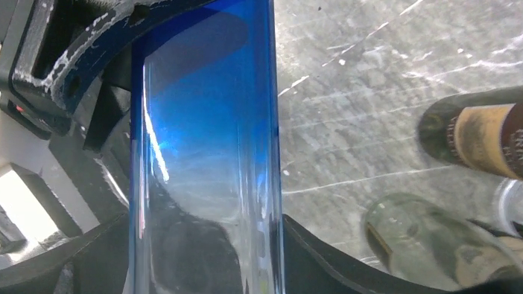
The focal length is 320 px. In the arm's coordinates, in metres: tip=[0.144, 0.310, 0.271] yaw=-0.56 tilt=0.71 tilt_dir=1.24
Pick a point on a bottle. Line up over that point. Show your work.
Bottle: at (471, 126)
Spot straight below the gripper: (202, 217)
Gap right in the picture ≈ 0.187 m
Gap up in the picture ≈ 0.038 m
Picture right, in the arm's axes = (cos(yaw), sin(yaw)) = (cos(-0.56), sin(-0.56)) = (0.847, -0.531)
Picture up, in the arm's axes = (-sin(yaw), cos(yaw)) = (0.531, 0.847)
Move = gap right × picture right + gap up × picture up = 0.187 × (0.847, -0.531) + 0.038 × (0.531, 0.847) = (0.179, -0.067) m
New position = tip + move = (0.144, 0.310) + (0.179, -0.067) = (0.323, 0.243) m
Length of the move = √(0.179² + (-0.067)²) = 0.191 m
Already lined up (within 0.02 m)? 0.191 ≥ 0.02, so no
